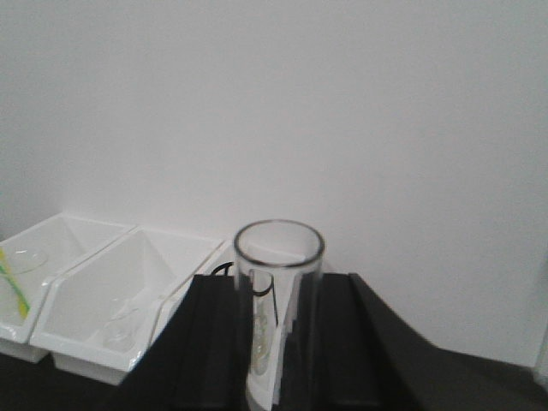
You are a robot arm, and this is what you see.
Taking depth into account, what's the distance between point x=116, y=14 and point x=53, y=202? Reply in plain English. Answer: Looks like 34.8 centimeters.
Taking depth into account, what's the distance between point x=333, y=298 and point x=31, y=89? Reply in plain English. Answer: Looks like 74.4 centimeters.
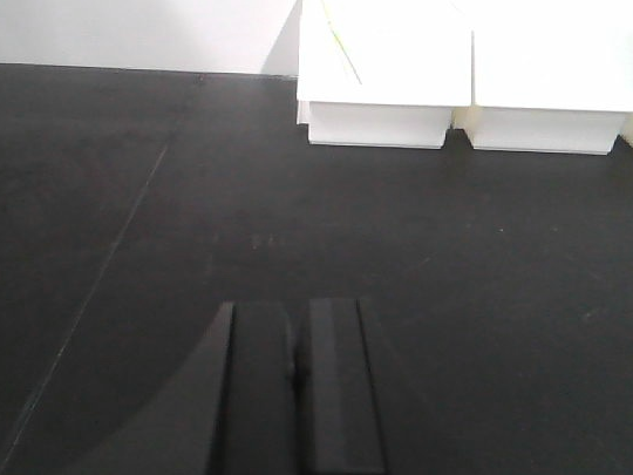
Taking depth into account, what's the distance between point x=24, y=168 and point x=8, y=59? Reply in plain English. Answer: Looks like 30.8 centimeters.
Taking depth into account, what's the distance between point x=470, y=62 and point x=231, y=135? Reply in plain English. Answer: Looks like 23.6 centimeters.
